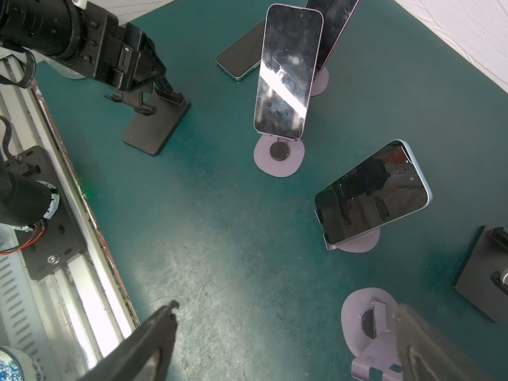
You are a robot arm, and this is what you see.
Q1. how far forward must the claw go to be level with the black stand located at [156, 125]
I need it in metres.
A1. Estimated 0.344 m.

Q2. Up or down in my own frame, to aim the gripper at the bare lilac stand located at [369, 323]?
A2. Move the gripper down.

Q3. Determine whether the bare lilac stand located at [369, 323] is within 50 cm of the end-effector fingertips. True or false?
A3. true

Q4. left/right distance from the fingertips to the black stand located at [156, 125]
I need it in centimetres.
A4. About 21.9 cm to the left, I think.

